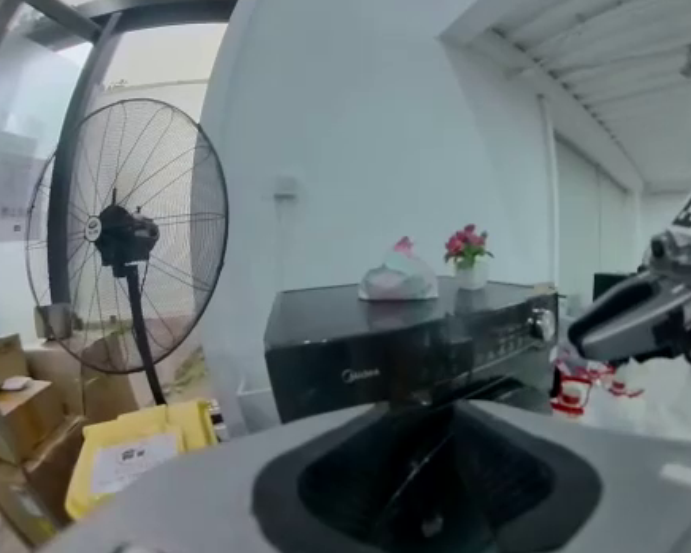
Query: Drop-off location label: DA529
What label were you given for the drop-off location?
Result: DA529
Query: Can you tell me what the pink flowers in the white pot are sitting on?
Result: The potted flowers are on top of the black Midea appliance.
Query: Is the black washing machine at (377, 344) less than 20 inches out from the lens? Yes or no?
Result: Yes.
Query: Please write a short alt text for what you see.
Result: Room with a large fan and a black appliance
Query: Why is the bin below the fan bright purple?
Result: It isn't purple; it's yellow.
